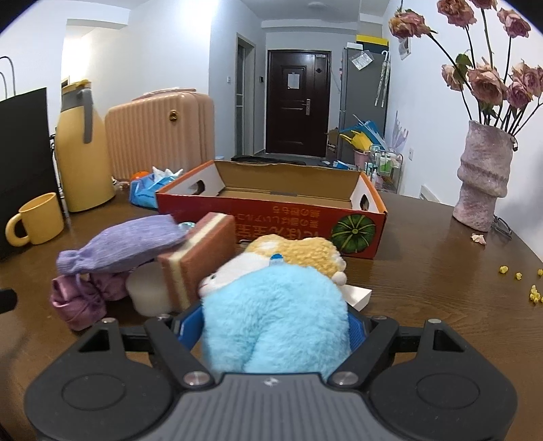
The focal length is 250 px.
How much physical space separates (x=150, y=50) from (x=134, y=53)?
0.286m

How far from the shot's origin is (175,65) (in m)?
2.256

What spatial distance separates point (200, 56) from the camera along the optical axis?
216.6 centimetres

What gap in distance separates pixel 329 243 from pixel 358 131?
2.716m

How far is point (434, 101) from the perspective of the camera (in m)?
1.089

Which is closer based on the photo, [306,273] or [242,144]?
[306,273]

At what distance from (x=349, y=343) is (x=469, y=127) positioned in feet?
1.944

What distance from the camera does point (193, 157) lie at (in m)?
0.571

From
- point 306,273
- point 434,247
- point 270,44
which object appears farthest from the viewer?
point 270,44

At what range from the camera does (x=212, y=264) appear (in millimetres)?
243

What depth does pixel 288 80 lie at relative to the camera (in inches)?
157.93

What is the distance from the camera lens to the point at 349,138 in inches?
100.30

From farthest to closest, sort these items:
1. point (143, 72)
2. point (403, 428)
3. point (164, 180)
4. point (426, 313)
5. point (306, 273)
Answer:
1. point (143, 72)
2. point (164, 180)
3. point (426, 313)
4. point (306, 273)
5. point (403, 428)

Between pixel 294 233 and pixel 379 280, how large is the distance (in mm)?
128

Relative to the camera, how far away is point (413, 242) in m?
0.388

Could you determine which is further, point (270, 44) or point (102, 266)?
point (270, 44)

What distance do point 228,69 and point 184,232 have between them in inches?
133.47

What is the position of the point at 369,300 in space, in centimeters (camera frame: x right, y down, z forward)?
(11.1, 6.2, 26.8)

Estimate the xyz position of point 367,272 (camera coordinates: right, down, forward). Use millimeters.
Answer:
(124, 35, 314)

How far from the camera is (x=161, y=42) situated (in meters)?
2.110

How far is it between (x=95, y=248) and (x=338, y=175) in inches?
17.99

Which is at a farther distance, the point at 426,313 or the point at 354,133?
the point at 354,133

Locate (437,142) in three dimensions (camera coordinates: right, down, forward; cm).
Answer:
(93.4, -58.3, 112.1)
